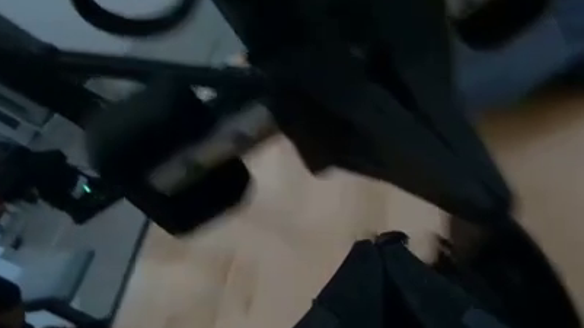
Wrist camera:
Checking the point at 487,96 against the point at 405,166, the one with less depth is the point at 405,166.
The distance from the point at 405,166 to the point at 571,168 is 0.150 meters.
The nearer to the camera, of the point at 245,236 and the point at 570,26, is the point at 570,26.
